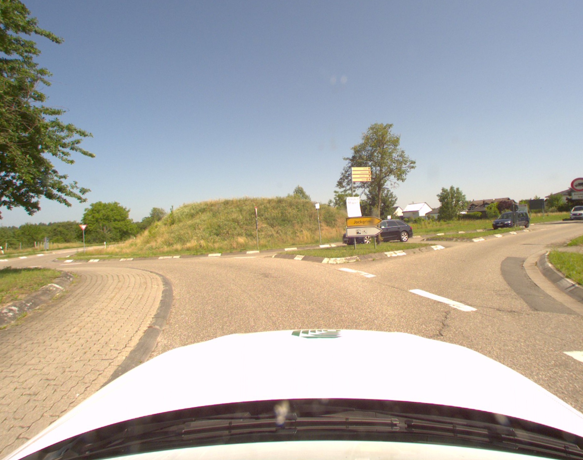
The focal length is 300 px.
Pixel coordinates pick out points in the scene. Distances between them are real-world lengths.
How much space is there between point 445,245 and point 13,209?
16541 millimetres

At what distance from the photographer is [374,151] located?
45.4 feet

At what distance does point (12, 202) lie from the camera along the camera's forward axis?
32.5 feet

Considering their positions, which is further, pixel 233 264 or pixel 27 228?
pixel 27 228

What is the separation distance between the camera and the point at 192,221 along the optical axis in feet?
102

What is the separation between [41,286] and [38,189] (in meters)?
4.16

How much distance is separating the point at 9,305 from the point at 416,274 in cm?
784

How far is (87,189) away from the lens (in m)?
9.92

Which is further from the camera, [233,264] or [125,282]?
[233,264]

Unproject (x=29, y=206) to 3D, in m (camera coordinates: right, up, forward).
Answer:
(-7.96, 0.74, 9.81)

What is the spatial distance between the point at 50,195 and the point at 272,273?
270 inches

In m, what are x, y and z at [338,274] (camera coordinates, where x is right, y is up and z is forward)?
(1.27, -1.15, 7.89)

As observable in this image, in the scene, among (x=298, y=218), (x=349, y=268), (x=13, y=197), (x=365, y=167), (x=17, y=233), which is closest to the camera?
(x=349, y=268)

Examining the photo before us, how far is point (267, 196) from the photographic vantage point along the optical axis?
1262 inches

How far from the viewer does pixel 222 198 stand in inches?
1322

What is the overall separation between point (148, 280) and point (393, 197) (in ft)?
132

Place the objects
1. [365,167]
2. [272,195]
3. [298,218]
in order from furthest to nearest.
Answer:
[272,195] → [298,218] → [365,167]

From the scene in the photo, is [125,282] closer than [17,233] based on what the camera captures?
Yes

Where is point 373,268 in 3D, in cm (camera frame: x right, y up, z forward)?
(241, -109, 868)

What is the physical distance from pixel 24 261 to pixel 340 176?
31.5m

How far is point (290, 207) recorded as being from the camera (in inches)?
1201

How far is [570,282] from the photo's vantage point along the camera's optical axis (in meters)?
5.57

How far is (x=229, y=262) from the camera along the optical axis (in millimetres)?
11976
